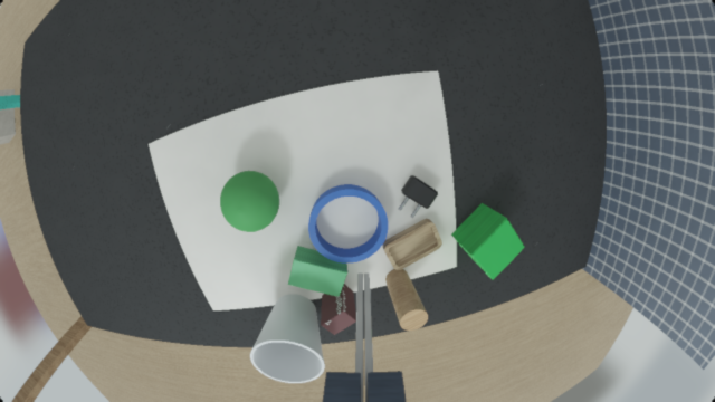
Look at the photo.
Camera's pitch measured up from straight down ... 18 degrees
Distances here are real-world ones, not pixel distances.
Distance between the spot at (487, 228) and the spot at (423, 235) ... 8.3 centimeters
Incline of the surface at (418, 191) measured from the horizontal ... 1 degree
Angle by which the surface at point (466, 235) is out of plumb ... 0 degrees
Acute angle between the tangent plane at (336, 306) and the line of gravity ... 0 degrees
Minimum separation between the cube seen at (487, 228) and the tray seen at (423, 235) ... 1.8 centimeters
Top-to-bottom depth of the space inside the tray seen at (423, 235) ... 0.8 centimeters
